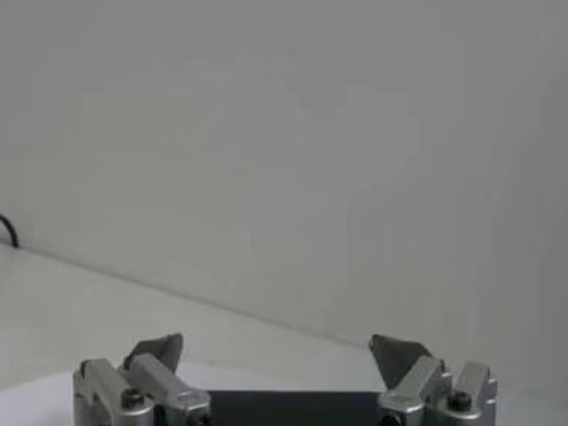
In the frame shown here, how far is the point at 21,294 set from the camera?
452 mm

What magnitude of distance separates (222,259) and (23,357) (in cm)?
22.2

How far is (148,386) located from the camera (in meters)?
0.155

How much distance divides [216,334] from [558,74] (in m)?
0.384

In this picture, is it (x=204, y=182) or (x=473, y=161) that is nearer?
(x=473, y=161)

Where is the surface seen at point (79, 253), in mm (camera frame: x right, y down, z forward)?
(-239, 47, 558)

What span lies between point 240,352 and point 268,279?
99 millimetres

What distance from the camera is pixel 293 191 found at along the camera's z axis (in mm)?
500

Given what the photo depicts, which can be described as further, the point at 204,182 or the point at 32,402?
the point at 204,182

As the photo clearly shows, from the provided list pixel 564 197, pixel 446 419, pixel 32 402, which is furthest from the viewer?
pixel 564 197

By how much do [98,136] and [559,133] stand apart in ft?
1.491

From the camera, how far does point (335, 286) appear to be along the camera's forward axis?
506 mm

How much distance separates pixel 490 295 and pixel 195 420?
0.409 meters

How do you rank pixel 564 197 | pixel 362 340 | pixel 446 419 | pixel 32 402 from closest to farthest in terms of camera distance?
pixel 446 419 < pixel 32 402 < pixel 564 197 < pixel 362 340

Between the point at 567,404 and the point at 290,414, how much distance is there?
0.445 meters

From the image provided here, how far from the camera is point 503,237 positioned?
47.0 centimetres

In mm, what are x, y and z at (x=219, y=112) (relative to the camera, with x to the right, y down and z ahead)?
(-67, -103, 505)

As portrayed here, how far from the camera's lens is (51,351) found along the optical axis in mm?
372

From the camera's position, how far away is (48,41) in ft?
1.750

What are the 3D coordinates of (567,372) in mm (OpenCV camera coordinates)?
(268, 152, 478)

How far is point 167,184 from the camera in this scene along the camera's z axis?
0.526m

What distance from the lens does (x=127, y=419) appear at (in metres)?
0.131

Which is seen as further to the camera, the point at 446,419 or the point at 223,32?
the point at 223,32
